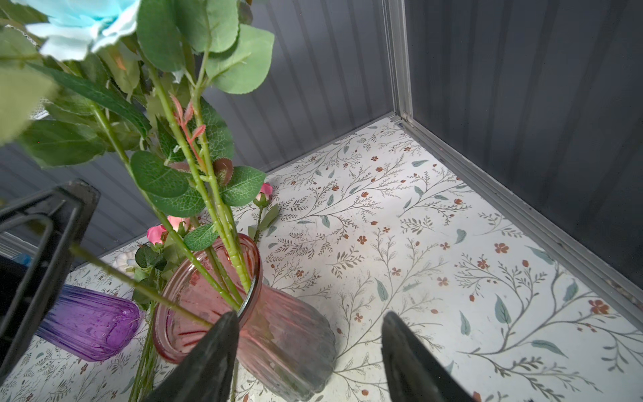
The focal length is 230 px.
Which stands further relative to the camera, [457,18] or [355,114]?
[355,114]

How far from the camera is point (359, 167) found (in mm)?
539

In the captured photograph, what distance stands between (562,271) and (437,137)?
0.37m

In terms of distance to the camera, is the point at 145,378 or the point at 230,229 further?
the point at 145,378

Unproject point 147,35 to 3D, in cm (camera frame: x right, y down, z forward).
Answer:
(-7.4, -6.9, 10.2)

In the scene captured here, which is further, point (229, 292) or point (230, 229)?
point (229, 292)

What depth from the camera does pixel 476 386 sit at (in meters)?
0.24

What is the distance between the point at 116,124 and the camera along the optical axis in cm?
16.0

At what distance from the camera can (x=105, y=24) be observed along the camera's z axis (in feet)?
0.33

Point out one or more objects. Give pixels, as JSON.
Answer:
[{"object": "vase", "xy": [288, 334]}]

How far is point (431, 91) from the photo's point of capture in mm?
519

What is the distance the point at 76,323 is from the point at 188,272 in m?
0.38

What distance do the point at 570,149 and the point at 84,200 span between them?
49.6cm

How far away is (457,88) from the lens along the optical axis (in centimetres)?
43.4

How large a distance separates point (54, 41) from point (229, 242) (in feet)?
0.46

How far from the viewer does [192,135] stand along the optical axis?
14.9 centimetres

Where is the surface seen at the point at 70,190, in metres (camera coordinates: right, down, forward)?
(-0.143, -0.003, 0.135)

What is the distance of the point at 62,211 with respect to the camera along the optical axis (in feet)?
0.37
